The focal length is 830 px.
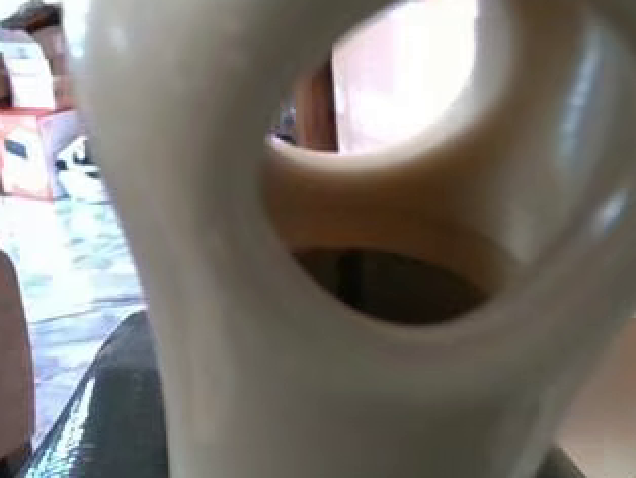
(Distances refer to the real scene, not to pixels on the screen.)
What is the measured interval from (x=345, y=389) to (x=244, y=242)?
0.045 feet

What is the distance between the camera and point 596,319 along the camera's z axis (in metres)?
0.072

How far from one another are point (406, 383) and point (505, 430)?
0.033ft

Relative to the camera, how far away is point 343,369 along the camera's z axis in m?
0.064

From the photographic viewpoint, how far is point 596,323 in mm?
73

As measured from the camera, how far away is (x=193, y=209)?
63 millimetres

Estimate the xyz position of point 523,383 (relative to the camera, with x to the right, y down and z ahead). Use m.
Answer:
(0.017, 0.012, 0.069)

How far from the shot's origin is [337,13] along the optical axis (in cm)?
5.8

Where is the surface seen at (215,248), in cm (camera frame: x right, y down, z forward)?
(-0.8, 0.1, 6.3)

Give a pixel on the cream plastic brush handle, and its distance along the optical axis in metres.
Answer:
[335, 468], 0.065 metres

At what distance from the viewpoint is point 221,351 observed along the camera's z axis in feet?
0.212

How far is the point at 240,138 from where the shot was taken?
0.061m

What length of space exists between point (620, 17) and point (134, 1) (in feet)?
0.116

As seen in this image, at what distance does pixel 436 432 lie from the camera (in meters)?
0.066
